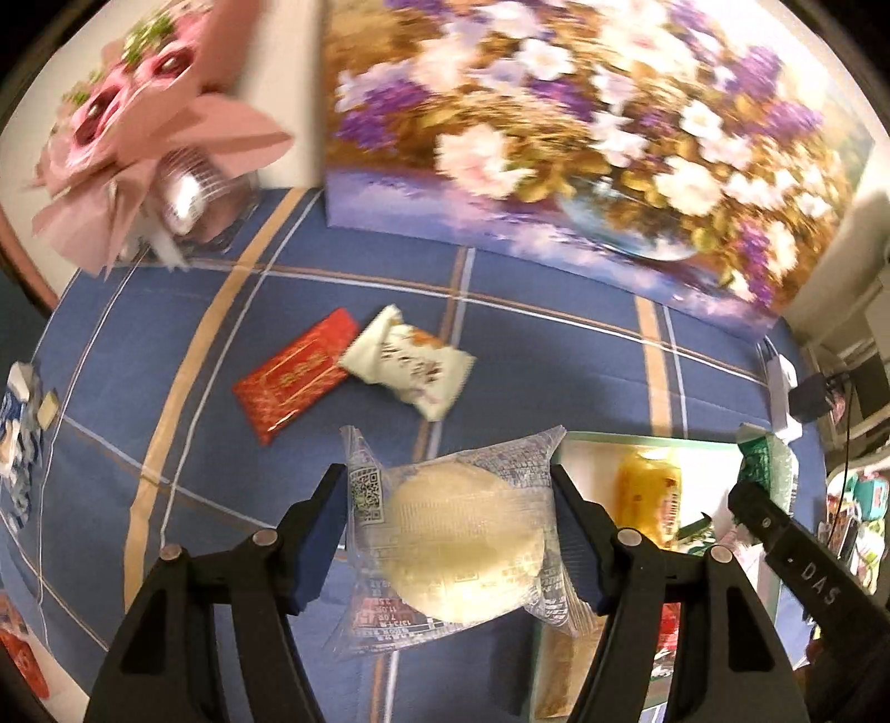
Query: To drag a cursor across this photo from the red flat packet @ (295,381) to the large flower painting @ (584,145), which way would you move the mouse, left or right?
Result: right
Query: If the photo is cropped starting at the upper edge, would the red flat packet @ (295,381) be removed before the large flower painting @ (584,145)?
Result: no
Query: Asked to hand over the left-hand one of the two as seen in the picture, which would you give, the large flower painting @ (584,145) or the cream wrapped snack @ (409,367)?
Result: the cream wrapped snack
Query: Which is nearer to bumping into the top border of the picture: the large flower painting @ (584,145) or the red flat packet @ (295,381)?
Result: the large flower painting
